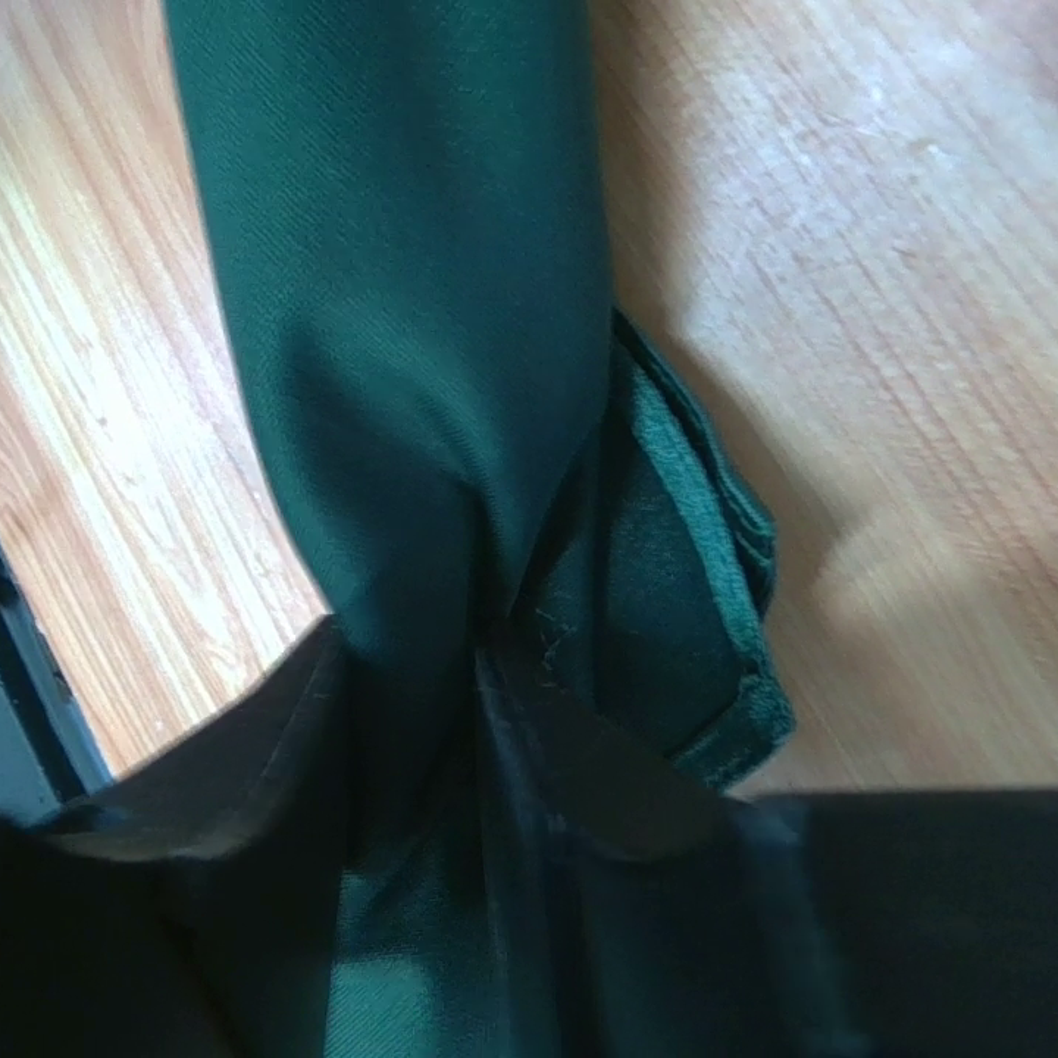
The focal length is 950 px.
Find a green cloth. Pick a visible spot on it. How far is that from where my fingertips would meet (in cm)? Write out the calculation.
Where the fingertips would meet: pixel (420, 635), depth ≈ 14.9 cm
Green cloth: pixel (512, 494), depth ≈ 12.4 cm
Forward = object depth − fingertip depth = 12.4 − 14.9 = -2.5 cm
Right of the fingertips ≈ 1.2 cm
Down from the fingertips ≈ -2.1 cm
Straight-line distance = √(forward² + right² + down²) = √((-2.5)² + 1.2² + (-2.1)²) = 3.5 cm
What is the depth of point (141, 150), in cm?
19.1
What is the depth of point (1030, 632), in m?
0.107
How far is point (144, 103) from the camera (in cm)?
18.7
